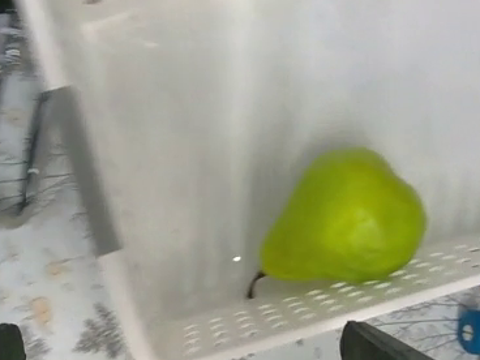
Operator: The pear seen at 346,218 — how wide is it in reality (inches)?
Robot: Probably around 3.1 in.
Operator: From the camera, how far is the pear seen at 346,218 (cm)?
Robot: Approximately 27.9 cm.
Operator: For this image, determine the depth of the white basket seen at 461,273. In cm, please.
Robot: Close to 27.5 cm.
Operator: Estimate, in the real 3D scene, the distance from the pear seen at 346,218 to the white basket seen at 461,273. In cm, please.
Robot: Around 6.2 cm.
